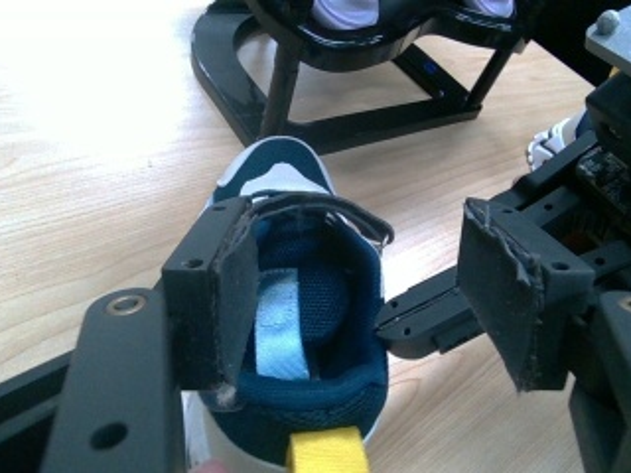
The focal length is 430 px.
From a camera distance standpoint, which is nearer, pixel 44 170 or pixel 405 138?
pixel 44 170

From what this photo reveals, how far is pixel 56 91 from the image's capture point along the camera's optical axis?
12.32 inches

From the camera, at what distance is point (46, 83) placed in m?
0.32

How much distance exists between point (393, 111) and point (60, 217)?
0.923 ft

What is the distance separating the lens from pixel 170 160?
0.30 m

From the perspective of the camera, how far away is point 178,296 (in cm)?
7.5

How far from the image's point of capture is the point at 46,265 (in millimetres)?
231

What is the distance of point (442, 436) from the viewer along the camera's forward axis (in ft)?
0.75

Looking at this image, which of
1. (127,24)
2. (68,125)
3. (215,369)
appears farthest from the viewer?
(127,24)

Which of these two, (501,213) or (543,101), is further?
(543,101)

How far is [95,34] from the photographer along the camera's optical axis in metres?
0.37

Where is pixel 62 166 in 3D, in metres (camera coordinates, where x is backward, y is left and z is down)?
(-0.274, 0.160, -0.044)

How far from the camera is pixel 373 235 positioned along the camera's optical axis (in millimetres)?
183

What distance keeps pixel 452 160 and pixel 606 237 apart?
0.25m

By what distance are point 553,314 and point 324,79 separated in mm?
381

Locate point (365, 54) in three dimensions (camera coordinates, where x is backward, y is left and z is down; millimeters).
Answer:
(-262, -31, -113)

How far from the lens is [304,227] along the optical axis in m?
0.18

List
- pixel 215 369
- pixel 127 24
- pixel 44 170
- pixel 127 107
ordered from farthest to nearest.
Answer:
pixel 127 24, pixel 127 107, pixel 44 170, pixel 215 369

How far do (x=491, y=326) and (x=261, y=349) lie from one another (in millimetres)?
105

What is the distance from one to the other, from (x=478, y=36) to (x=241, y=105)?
7.65 inches

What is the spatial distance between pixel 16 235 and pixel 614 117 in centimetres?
28.0

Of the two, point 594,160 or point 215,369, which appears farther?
point 594,160

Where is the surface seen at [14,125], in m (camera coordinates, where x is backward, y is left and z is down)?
(-0.284, 0.197, -0.073)
